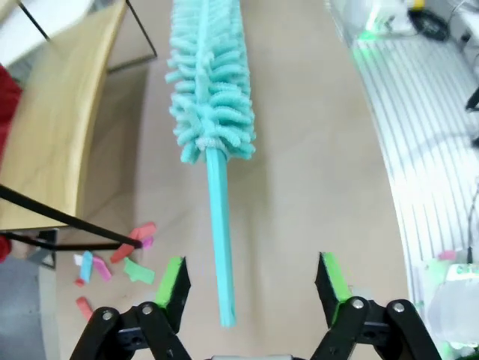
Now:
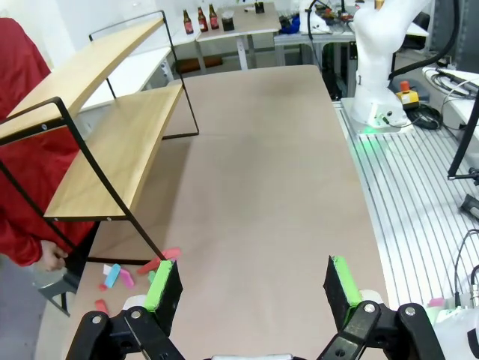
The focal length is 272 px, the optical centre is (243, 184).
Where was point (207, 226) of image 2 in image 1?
[182, 188]
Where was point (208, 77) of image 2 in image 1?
out of view
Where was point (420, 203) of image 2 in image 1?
[431, 131]
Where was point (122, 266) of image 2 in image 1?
[93, 253]
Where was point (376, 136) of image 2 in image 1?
[376, 44]
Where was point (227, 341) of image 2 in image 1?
[228, 335]
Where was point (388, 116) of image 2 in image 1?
[390, 21]
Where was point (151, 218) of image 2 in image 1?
[113, 184]
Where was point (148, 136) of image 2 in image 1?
[83, 91]
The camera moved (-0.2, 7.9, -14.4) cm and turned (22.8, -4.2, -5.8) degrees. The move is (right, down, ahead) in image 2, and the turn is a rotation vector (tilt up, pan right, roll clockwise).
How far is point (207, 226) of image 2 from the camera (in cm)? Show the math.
In image 1: (182, 188)
Lens distortion: small
With the camera's turn undone = (182, 188) rotated by (-22.8, 4.2, 5.8) degrees = (193, 296)
Shift in y = 296 − 226 = 70 px
Pixels from centre = 296 − 184 = 112 px
Depth = (focal length × move down − pixels from centre × move ahead) / shift = (272 × 7.9 − 112 × (-14.4)) / 70 = (2148.8 − (-1612.8)) / 70 = 3761.6 / 70 = 53.7 cm
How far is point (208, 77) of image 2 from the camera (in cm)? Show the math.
In image 1: out of view, so can't triangulate
Depth ≈ 101.2 cm
